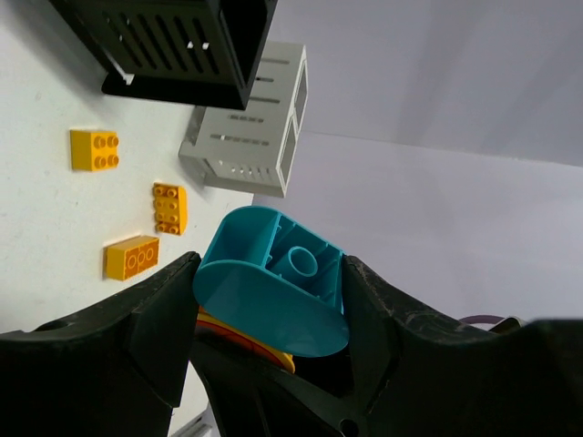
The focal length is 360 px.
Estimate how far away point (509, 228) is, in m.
0.831
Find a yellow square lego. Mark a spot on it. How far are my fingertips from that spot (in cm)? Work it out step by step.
Where the fingertips would meet: pixel (271, 262), depth ≈ 14.9 cm
Yellow square lego: pixel (94, 147), depth ≈ 28.4 cm
Forward = object depth - fingertip depth = 28.4 - 14.9 = 13.5 cm
Right of the fingertips ≈ -14.7 cm
Down from the fingertips ≈ -7.6 cm
Total distance = √(forward² + right² + down²) = √(13.5² + (-14.7)² + (-7.6)²) = 21.4 cm
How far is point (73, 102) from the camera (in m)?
0.279
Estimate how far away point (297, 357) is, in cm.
20.9
